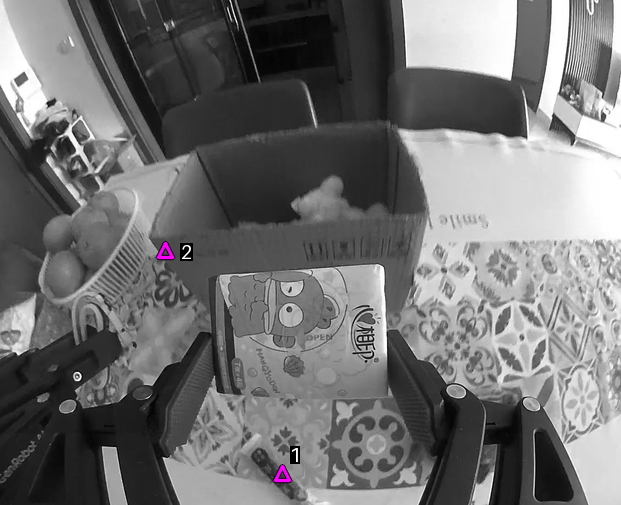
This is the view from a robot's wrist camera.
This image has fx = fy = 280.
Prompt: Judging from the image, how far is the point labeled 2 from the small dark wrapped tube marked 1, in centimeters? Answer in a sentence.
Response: The point labeled 2 and the small dark wrapped tube marked 1 sit about 24 cm from each other.

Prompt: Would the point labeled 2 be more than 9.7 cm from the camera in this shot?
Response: yep

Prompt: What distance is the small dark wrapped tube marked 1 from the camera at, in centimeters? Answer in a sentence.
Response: From where the picture was taken, the small dark wrapped tube marked 1 is about 21 cm away.

